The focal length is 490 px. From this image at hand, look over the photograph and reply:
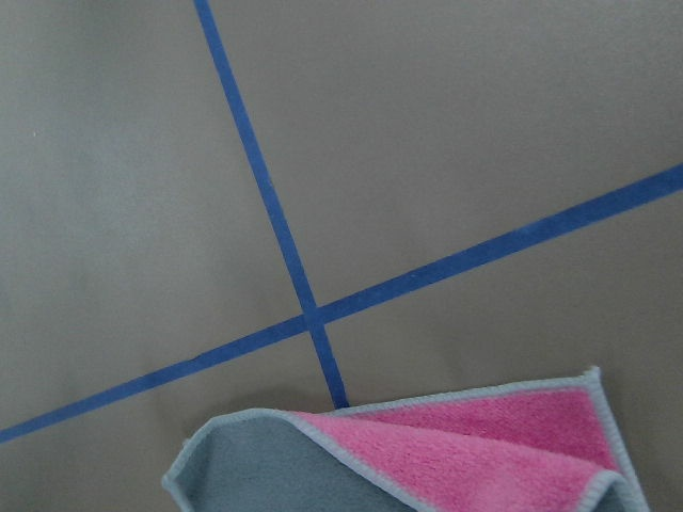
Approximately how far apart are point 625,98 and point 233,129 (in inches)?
8.29

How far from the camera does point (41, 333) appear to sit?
15.36 inches

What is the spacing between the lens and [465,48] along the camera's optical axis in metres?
0.240

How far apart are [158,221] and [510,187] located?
8.92 inches

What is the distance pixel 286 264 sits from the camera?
0.287 m

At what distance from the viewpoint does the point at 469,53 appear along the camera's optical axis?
0.239 meters

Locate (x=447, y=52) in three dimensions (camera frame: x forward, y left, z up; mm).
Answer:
(244, -52, 100)

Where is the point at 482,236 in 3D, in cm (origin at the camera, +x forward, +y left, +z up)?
(23.7, -6.8, 0.9)

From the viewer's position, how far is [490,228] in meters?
0.235

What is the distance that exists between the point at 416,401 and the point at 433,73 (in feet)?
0.543

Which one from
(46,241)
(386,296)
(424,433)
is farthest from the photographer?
(46,241)

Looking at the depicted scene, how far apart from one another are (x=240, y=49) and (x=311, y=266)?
14.1 cm

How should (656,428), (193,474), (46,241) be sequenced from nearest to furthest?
(656,428) < (193,474) < (46,241)

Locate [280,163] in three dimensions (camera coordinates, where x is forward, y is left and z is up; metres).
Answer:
(0.288, 0.036, 0.053)

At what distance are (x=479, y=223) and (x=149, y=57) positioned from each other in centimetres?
25.0

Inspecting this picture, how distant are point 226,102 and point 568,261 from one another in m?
0.216

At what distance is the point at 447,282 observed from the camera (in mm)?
245

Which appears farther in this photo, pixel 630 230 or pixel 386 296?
pixel 386 296

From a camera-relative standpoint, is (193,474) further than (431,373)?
Yes

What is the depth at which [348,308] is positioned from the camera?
10.59 inches

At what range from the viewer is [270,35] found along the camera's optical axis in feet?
0.954

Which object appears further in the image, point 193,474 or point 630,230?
point 193,474

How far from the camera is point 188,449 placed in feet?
0.978
